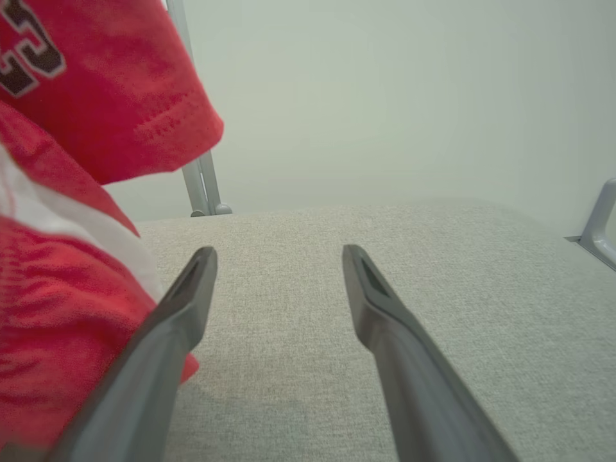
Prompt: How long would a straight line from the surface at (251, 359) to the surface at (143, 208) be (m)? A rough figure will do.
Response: 0.58 meters

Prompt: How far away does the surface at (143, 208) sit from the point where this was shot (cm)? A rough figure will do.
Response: 67 centimeters

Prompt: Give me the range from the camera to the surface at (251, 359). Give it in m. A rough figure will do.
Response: 0.22 meters

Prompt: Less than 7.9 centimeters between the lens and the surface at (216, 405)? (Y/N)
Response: N

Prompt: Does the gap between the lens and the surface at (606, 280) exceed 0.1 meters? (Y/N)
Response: Y

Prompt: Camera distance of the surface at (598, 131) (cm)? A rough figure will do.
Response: 73 centimeters

